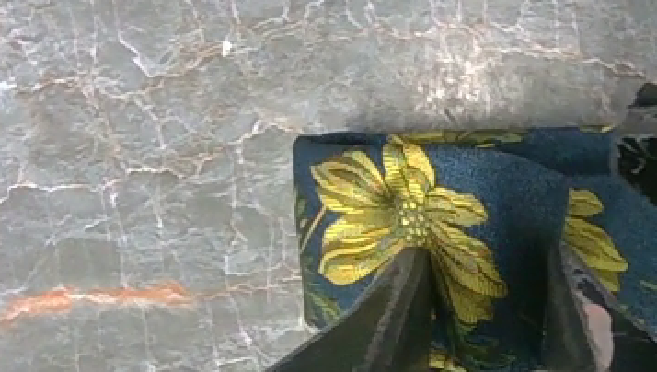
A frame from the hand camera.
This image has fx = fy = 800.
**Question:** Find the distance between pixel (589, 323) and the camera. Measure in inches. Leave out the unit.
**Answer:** 3.9

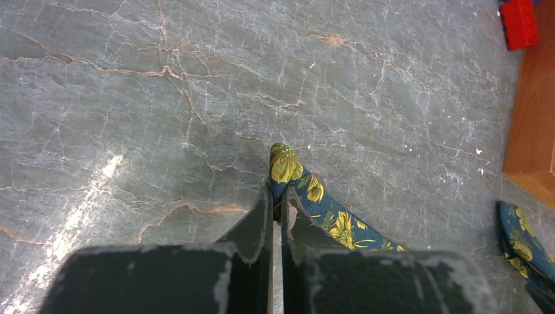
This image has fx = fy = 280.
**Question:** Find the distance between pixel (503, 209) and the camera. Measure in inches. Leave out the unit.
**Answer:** 13.5

